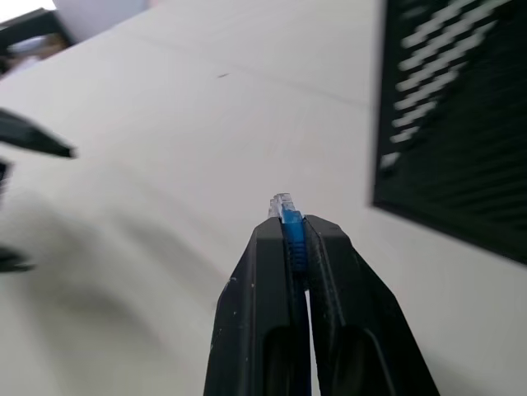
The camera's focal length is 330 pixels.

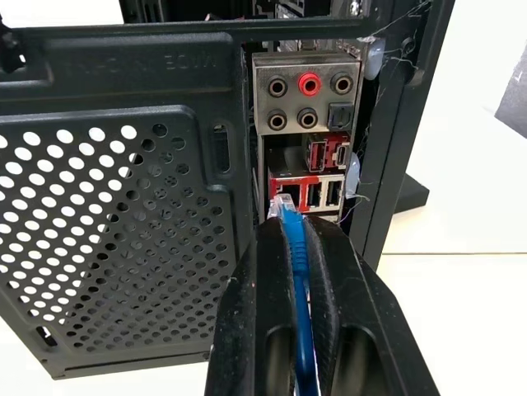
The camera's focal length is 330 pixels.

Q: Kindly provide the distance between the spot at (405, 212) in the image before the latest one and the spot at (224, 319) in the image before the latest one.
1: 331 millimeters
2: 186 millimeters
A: 2
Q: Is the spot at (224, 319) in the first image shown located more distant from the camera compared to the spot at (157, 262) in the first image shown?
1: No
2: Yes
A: 1
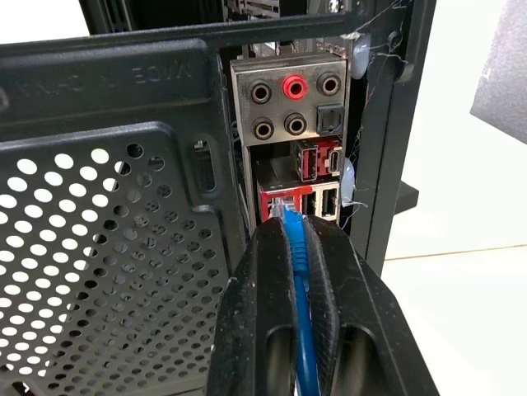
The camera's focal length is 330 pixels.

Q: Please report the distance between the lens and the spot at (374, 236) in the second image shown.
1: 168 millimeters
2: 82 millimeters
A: 1
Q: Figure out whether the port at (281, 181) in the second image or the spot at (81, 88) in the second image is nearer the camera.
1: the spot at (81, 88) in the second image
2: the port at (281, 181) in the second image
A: 1
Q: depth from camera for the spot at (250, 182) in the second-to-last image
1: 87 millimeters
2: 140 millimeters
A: 2
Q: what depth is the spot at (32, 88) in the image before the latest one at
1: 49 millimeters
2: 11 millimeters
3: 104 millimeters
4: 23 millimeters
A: 3
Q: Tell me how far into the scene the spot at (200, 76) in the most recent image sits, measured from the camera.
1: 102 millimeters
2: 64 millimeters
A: 1
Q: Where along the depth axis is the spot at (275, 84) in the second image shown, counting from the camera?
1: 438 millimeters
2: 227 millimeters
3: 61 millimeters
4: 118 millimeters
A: 4
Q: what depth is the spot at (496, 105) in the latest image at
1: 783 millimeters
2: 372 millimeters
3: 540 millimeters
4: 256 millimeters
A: 3
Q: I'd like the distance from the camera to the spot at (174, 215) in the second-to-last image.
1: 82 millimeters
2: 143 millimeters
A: 2
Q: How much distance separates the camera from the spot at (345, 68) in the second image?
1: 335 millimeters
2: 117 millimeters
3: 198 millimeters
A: 2
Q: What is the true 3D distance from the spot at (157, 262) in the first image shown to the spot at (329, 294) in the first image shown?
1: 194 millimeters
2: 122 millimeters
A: 1
